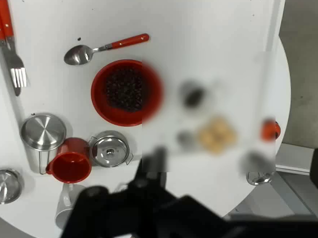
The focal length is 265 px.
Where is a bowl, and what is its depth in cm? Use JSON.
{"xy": [99, 88], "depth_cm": 62.6}
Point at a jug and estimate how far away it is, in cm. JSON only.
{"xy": [194, 96], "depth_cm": 71.4}
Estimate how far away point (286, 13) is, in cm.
144.9
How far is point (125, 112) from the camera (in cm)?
67.7
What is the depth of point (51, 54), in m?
0.584
